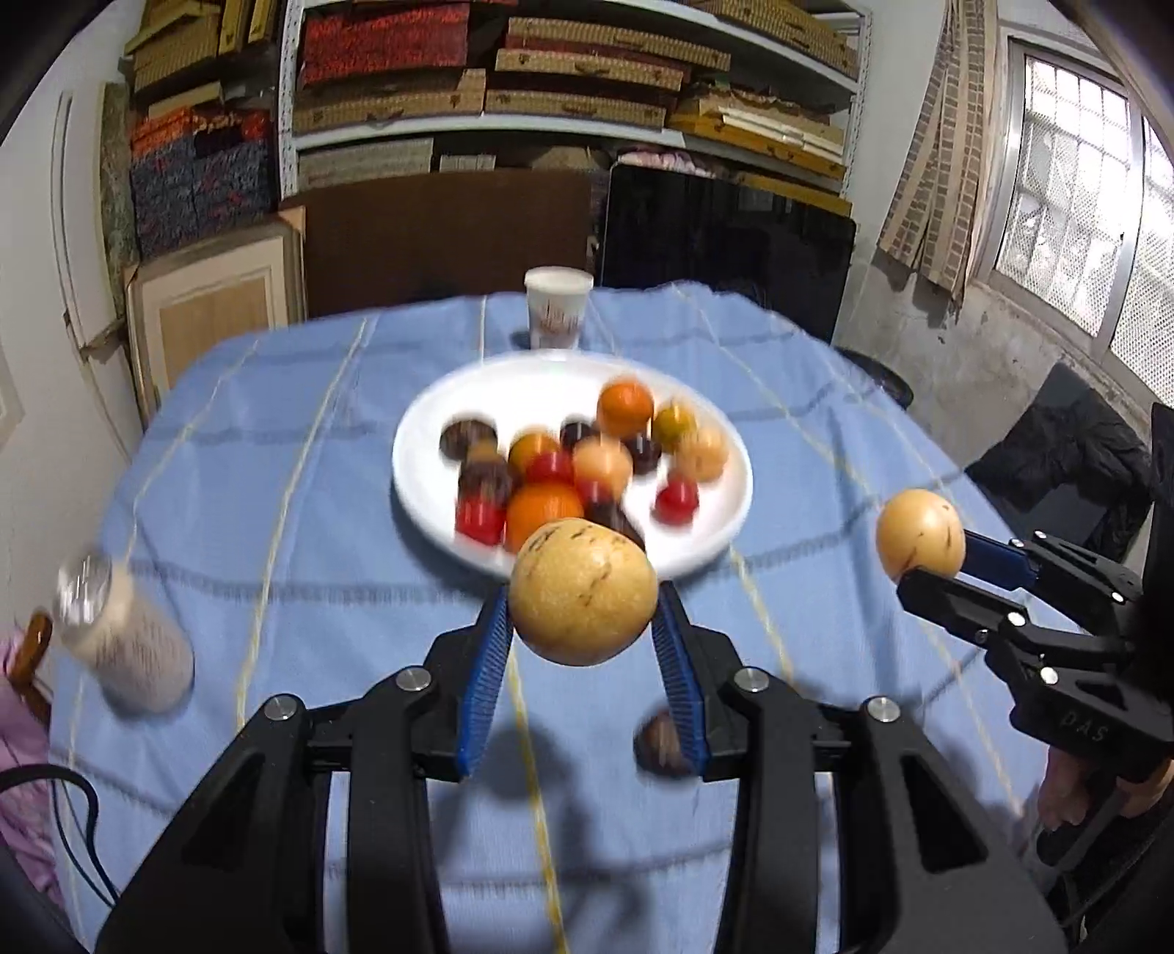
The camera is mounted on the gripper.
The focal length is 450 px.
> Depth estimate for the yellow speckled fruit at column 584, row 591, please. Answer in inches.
3.8
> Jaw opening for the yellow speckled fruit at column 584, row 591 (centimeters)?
3.5
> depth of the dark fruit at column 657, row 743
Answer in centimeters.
18.3
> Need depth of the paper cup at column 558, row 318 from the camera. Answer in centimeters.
44.6
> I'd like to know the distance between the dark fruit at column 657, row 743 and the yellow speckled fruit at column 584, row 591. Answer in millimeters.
134
